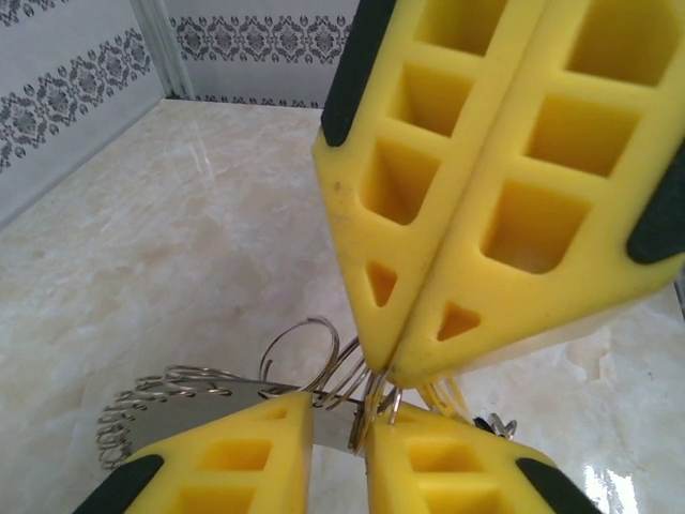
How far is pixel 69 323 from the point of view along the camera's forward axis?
1.271ft

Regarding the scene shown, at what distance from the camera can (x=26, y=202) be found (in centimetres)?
54.8

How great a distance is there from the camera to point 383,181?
6.7cm

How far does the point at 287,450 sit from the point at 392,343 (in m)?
0.025

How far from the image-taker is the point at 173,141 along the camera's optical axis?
0.613m

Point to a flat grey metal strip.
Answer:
[214, 412]

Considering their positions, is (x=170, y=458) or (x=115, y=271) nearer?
(x=170, y=458)

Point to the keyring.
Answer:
(310,320)

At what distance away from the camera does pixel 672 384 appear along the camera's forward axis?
0.295 metres

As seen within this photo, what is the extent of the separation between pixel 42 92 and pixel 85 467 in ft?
1.666

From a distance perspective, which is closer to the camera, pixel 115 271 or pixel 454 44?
pixel 454 44

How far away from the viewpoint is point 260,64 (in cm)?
70.9

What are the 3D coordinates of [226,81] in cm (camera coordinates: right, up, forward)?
(-19.5, 32.0, 75.2)

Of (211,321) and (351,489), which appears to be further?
(211,321)

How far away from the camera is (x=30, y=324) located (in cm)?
39.1

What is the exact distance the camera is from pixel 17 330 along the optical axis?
0.388 meters

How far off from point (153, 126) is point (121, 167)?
0.367 ft

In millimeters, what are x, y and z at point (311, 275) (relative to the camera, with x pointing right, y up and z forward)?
(-22, -14, 402)

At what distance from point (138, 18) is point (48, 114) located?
0.236m
